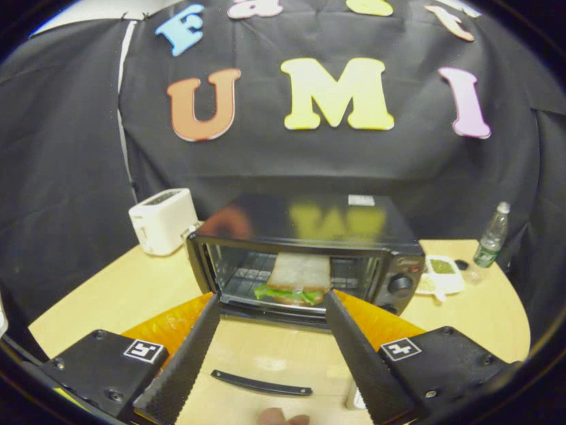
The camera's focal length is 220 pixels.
the black electric oven @ 302,224 depth (from camera)	36.2 centimetres
the white toaster @ 160,220 distance from viewpoint	57.4 centimetres
estimated 3D distance, the wooden table @ 126,295 to the black electric oven @ 302,224	51.7 centimetres
